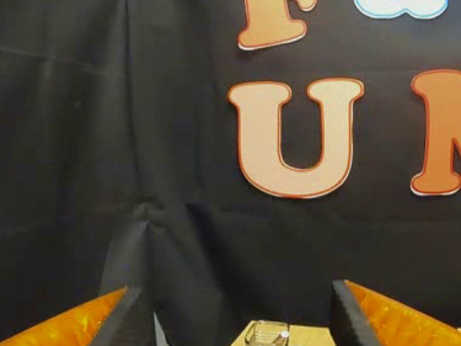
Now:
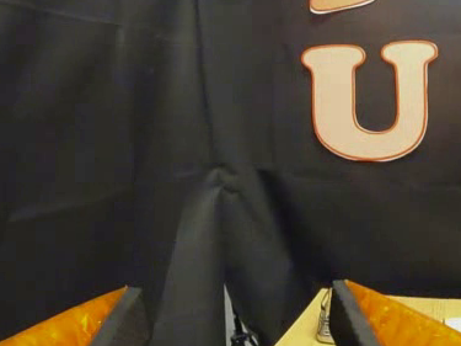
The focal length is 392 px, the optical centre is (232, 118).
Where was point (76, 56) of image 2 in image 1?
[1, 88]
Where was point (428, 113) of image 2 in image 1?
[353, 151]
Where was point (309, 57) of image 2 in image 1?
[235, 94]
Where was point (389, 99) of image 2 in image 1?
[314, 136]
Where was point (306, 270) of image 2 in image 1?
[237, 301]
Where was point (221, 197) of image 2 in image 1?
[149, 231]
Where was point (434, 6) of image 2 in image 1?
[363, 43]
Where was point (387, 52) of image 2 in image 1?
[313, 90]
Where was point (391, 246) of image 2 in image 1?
[319, 280]
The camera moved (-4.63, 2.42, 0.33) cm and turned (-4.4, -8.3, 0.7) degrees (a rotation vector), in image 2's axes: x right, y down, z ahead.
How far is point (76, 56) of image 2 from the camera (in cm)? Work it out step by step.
In image 1: (1, 88)
Lens distortion: too large to triangulate
Depth ~ 70.8 cm
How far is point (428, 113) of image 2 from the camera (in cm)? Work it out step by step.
In image 1: (353, 151)
Lens distortion: too large to triangulate
Depth ~ 81.9 cm
